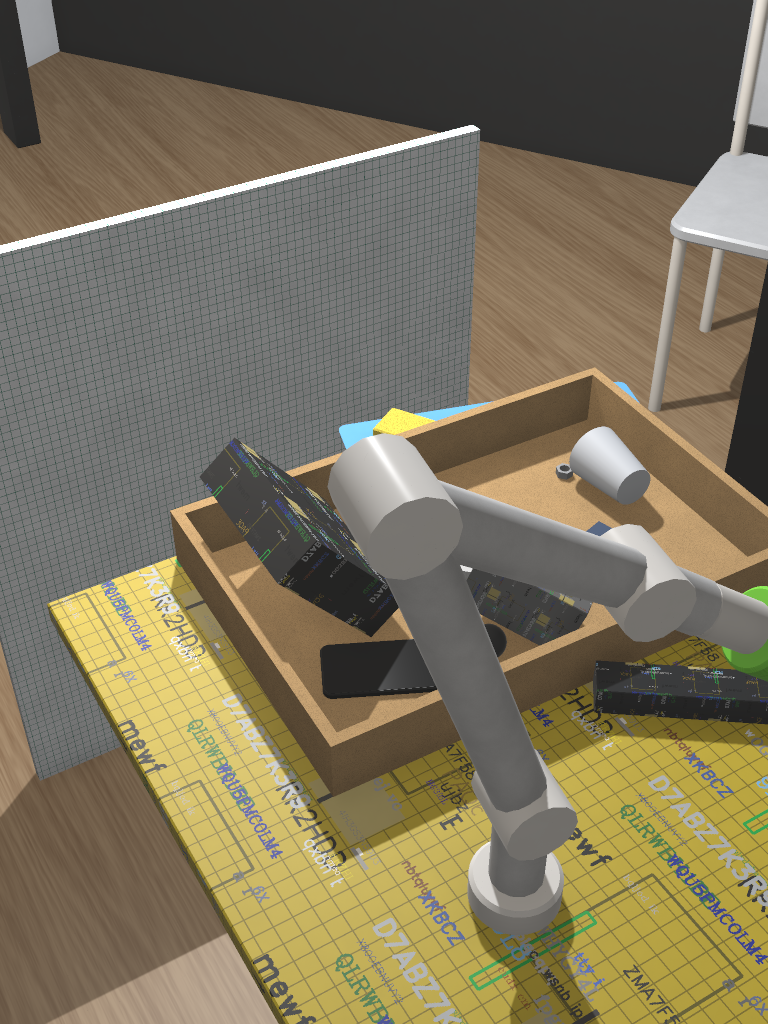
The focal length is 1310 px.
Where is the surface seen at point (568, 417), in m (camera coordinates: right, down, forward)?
(0.245, -0.125, 1.732)

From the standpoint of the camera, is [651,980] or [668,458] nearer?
[651,980]

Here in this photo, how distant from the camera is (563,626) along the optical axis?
1383 mm

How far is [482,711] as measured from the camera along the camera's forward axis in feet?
3.167

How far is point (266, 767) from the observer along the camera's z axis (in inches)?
51.42

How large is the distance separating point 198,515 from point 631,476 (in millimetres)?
517

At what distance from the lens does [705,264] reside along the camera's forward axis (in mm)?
3469

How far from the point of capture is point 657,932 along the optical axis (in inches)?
45.72

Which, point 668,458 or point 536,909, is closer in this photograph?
point 536,909

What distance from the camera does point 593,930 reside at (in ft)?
3.816

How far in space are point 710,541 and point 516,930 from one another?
0.596 m

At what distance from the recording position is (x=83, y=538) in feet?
6.292

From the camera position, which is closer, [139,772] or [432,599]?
[432,599]

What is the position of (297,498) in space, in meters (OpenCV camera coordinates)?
(-0.095, -0.015, 1.429)

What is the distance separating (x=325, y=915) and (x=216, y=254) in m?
0.938

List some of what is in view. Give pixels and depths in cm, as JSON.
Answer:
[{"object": "phone", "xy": [374, 669], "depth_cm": 139.2}, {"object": "box", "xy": [299, 538], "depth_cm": 132.6}]

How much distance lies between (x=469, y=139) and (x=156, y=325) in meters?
0.525

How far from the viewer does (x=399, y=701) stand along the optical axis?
1368 mm
